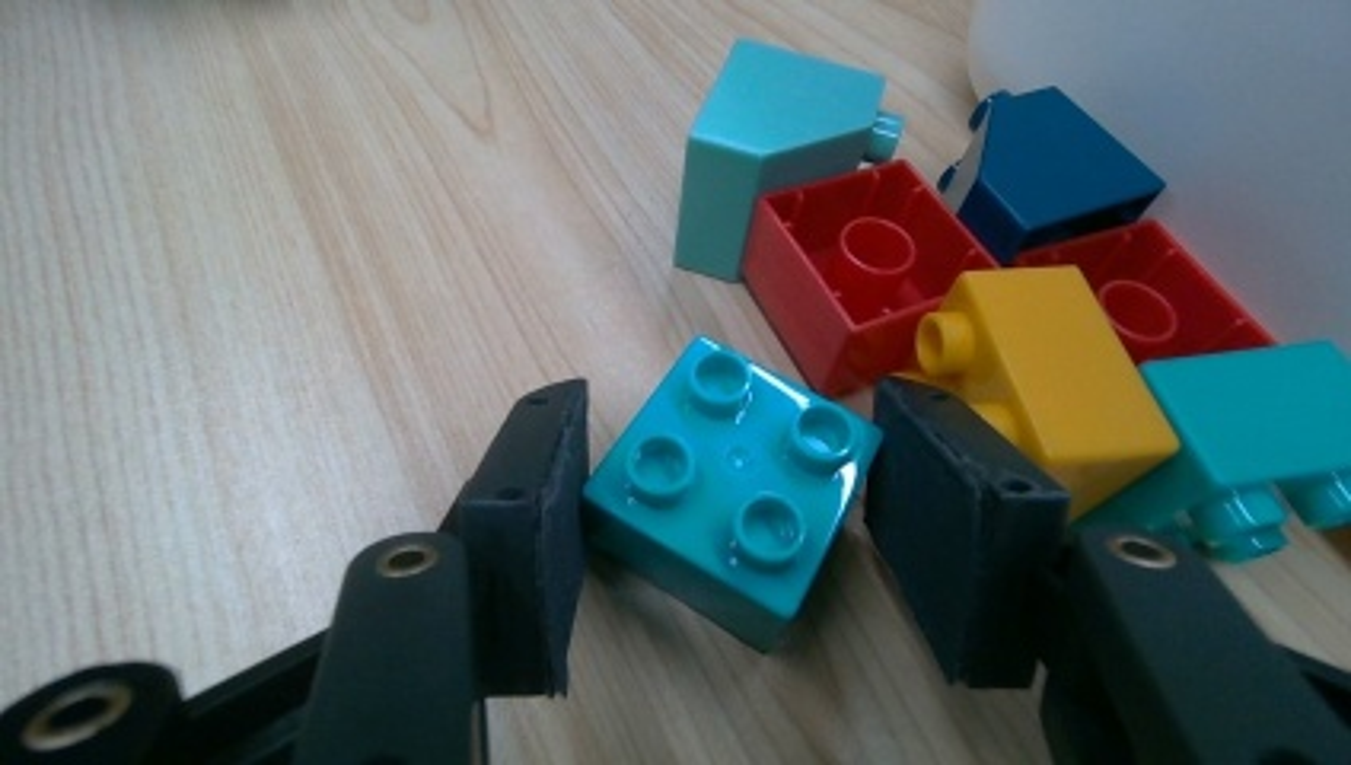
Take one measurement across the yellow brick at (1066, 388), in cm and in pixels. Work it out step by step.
Actual span ~ 3.6 cm
Opposite edges: (951, 289), (1154, 464)
Span in pixels = sqrt((1154 - 951)**2 + (464 - 289)**2) = 268 px
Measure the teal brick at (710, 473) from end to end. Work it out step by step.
Actual span ~ 2.8 cm
Opposite edges: (628, 424), (830, 546)
Span in pixels = sqrt((830 - 628)**2 + (546 - 424)**2) = 236 px
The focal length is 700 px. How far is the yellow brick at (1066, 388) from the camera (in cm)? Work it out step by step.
Depth = focal length * actual span / span in pixels = 700 * 3.6 / 268 = 9.4 cm
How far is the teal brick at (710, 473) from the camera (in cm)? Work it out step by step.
Depth = focal length * actual span / span in pixels = 700 * 2.8 / 236 = 8.3 cm
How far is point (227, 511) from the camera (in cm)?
10.5
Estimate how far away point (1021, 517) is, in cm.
6.6
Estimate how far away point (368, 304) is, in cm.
12.8
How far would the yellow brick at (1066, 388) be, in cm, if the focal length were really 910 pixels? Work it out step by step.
Depth = focal length * actual span / span in pixels = 910 * 3.6 / 268 = 12.2 cm
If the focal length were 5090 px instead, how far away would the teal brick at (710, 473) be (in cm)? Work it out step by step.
Depth = focal length * actual span / span in pixels = 5090 * 2.8 / 236 = 60.4 cm
